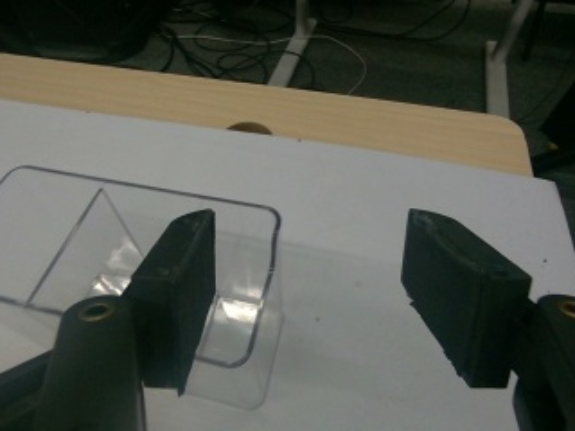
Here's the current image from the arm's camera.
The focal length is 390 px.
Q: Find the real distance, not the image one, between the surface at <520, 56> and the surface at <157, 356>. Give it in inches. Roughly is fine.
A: 76in
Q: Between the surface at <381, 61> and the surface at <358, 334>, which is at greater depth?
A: the surface at <381, 61>
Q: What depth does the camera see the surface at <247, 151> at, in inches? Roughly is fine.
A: 13in
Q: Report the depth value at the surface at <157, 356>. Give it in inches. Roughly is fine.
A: 3in
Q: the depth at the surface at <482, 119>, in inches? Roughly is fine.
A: 15in
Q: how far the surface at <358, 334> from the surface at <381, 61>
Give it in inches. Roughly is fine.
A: 61in
